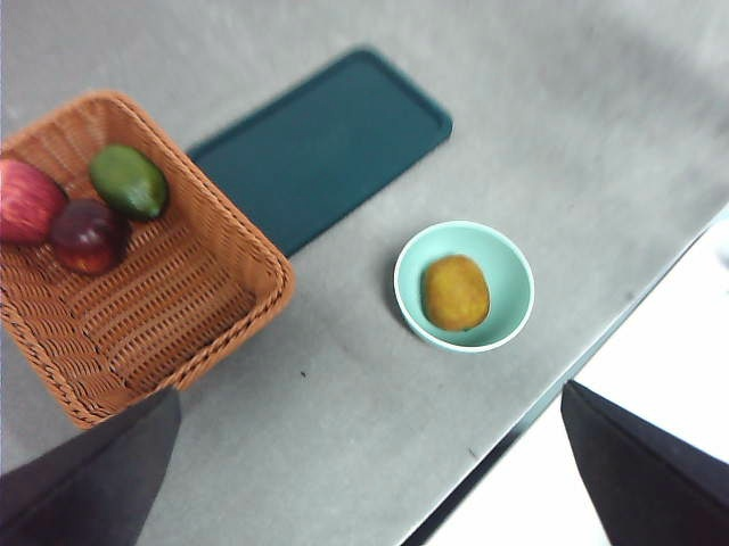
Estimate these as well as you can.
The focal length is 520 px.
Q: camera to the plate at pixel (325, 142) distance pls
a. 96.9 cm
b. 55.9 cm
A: b
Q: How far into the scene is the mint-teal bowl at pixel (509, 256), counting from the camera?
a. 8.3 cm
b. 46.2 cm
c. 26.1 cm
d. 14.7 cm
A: b
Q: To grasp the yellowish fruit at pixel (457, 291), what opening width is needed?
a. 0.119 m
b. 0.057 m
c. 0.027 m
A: b
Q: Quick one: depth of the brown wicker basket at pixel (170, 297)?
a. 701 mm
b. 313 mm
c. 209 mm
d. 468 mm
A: d
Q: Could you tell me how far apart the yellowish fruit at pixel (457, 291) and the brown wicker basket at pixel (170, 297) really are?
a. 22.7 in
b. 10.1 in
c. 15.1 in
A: b
